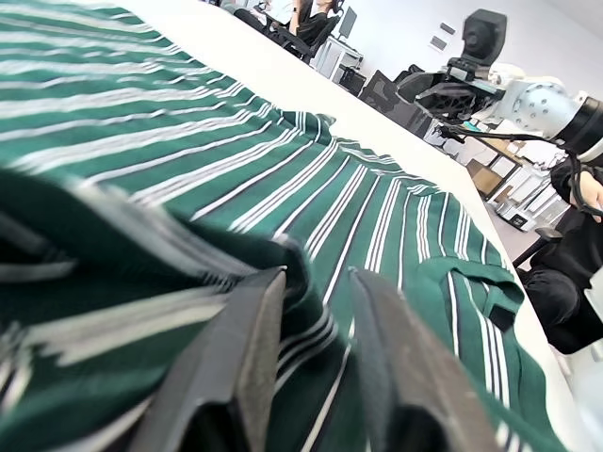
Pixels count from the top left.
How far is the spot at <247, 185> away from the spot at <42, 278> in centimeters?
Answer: 11.5 cm
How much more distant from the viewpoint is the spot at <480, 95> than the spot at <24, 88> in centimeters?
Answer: 16.4 cm
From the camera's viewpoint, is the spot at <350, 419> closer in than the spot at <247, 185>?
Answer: yes
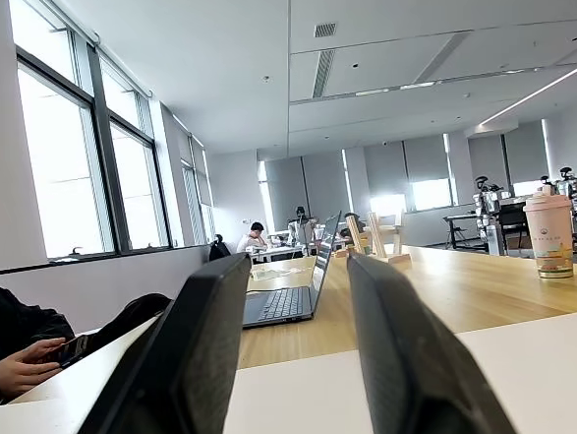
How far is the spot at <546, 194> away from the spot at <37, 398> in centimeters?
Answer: 95.0 cm
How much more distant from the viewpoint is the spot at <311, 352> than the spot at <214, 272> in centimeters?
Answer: 34.5 cm
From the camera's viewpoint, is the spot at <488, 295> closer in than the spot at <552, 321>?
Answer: no
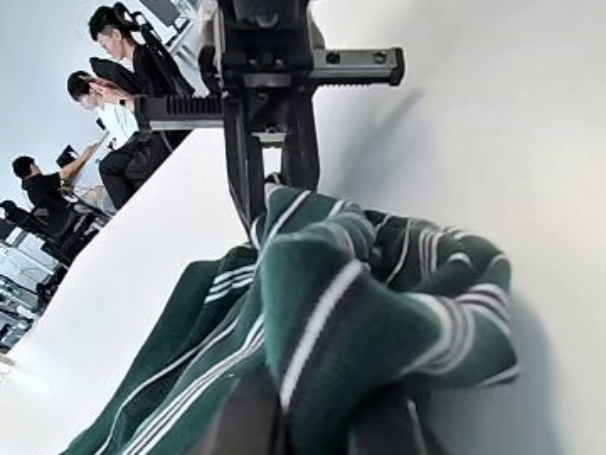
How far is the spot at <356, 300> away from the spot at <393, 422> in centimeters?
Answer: 1.8 cm
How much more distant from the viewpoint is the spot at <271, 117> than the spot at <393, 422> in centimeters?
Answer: 19.5 cm
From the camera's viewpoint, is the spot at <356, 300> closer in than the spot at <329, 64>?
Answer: yes
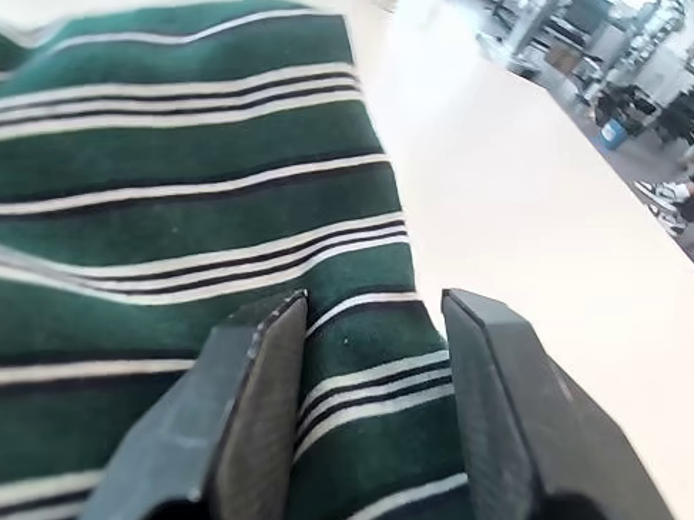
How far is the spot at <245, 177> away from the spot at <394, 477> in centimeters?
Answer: 8.5 cm
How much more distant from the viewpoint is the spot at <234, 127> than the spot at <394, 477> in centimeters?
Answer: 4.9 cm
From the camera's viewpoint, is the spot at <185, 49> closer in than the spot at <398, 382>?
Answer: no
